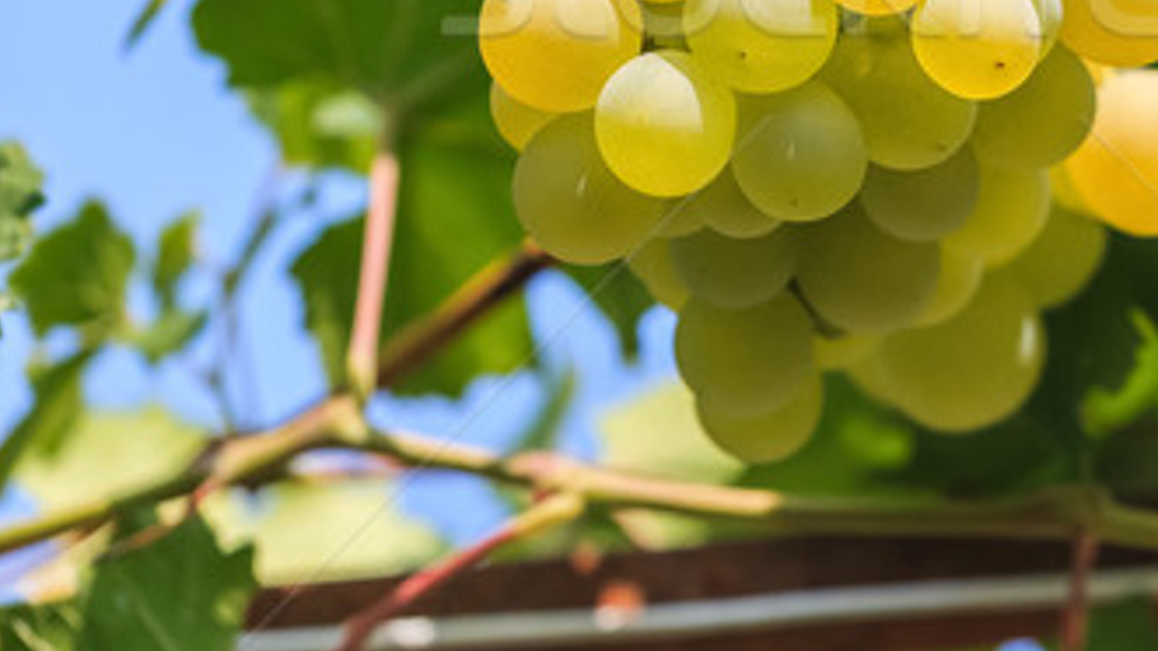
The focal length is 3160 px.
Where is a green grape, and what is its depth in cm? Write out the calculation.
Location: (967, 362)
Endpoints: (886, 397), (1040, 327)
Size in the image = √((1040 − 886)² + (397 − 327)²) = 169 px
Real size ≈ 2.3 cm
Distance from the camera = focal length × real size ÷ size in the image = 3160 × 2.3 ÷ 169 = 43.0 cm
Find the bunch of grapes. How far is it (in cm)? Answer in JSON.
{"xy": [872, 26], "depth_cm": 38.6}
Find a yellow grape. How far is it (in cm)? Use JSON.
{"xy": [1152, 155], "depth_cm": 41.1}
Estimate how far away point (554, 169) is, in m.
0.38
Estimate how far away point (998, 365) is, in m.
0.42
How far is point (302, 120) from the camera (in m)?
0.58
